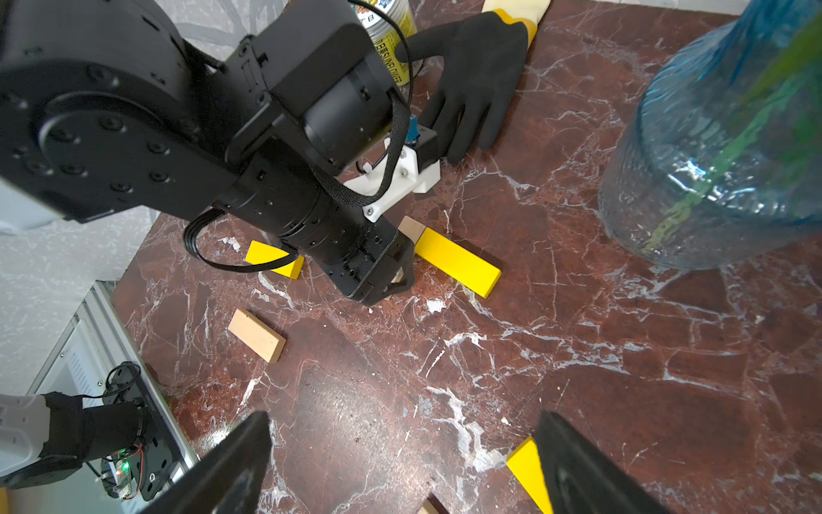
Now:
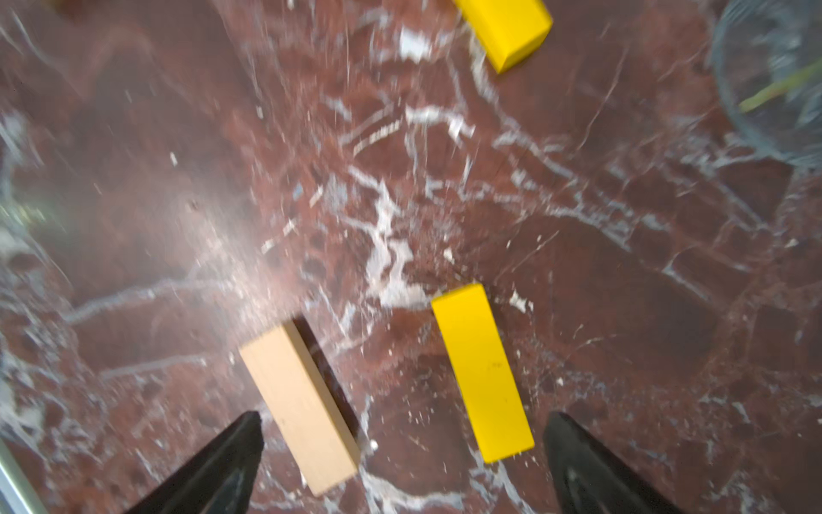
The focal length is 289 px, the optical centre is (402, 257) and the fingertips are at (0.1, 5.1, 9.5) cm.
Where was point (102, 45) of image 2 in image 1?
[298, 369]
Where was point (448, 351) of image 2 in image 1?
[531, 496]
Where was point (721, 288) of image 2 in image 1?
[722, 375]
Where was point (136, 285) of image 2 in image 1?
[340, 502]
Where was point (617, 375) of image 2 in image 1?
[678, 477]
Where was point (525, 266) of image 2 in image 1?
[559, 411]
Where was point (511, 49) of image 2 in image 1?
[484, 291]
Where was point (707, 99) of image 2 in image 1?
[621, 254]
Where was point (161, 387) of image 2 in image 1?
out of view
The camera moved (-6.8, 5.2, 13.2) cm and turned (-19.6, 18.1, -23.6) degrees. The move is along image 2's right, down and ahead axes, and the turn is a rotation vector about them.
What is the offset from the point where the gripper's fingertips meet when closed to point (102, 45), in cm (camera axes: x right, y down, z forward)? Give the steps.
In image 1: (298, 369)
Lens distortion: small, but non-square pixels can throw off triangulation
Estimated depth ≈ 17.5 cm
Right of the camera ≈ -18.2 cm
Down from the camera ≈ -12.0 cm
From the fingertips = (right, down, depth) − fingertips = (-18.2, -12.0, 17.5) − (0.1, 5.1, 9.5) = (-18.3, -17.1, 8.0) cm
Between the fingers? no
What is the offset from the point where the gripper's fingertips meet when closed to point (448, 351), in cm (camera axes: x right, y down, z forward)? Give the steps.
In image 1: (531, 496)
Lens distortion: small, but non-square pixels can throw off triangulation
Estimated depth ≈ 16.4 cm
Right of the camera ≈ 2.6 cm
Down from the camera ≈ 4.9 cm
From the fingertips = (right, down, depth) − fingertips = (2.6, 4.9, 16.4) − (0.1, 5.1, 9.5) = (2.5, -0.2, 6.9) cm
Between the fingers? no
